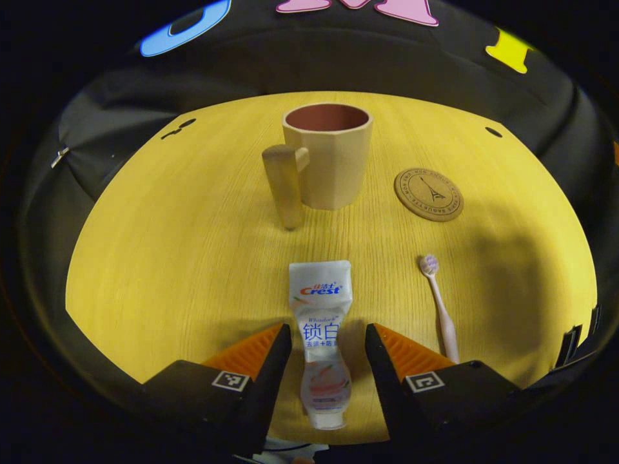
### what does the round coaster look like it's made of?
it looks like it's made of cork.

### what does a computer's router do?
passes data between networks

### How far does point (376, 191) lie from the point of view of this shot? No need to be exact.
9 inches.

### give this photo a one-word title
toiletries

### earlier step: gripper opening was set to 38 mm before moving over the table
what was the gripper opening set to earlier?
38 mm

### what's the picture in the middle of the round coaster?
a tower like the eiffel tower

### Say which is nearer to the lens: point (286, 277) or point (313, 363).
Point (313, 363).

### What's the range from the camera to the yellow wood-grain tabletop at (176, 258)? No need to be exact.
8 inches.

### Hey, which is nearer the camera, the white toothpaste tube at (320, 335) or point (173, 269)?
The white toothpaste tube at (320, 335).

